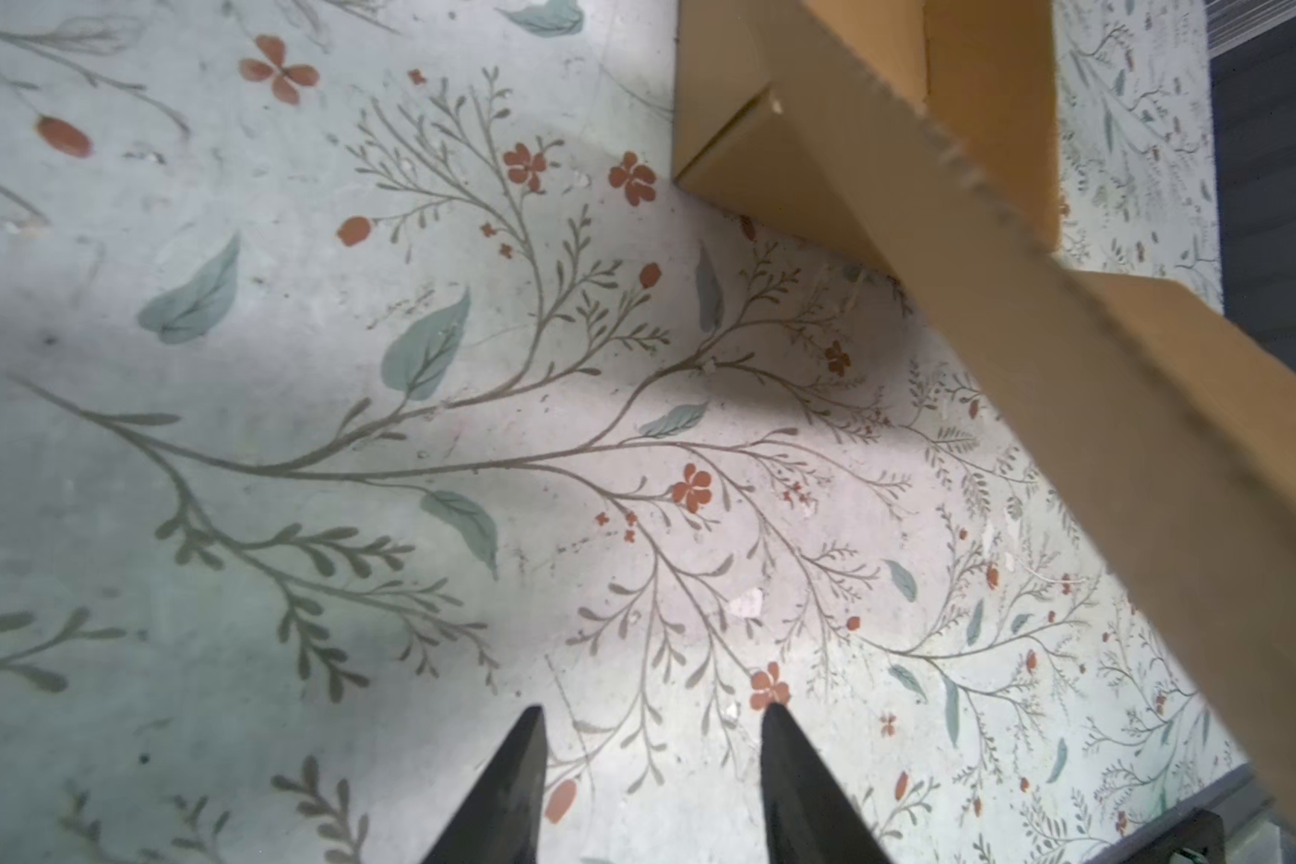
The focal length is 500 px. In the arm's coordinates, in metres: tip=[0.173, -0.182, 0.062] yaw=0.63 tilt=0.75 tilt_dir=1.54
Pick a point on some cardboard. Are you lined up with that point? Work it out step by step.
Cardboard: pixel (962, 57)
Where the gripper would land, going straight down: (551, 662)
Error right in the image ≈ 0.190 m
Error up in the image ≈ 0.237 m
Image right, in the arm's axes = (cos(yaw), sin(yaw)) = (cos(0.63), sin(0.63)) = (0.808, 0.589)
Image up, in the arm's axes = (-sin(yaw), cos(yaw)) = (-0.589, 0.808)
Move = error right * image right + error up * image up = 0.190 * (0.808, 0.589) + 0.237 * (-0.589, 0.808) = (0.014, 0.303) m
Goal = tip + move = (0.173, -0.182) + (0.014, 0.303) = (0.187, 0.121) m
Length of the move = sqrt(0.014^2 + 0.303^2) = 0.303 m
Lined up (within 0.02 m)? 0.303 >= 0.02, so no
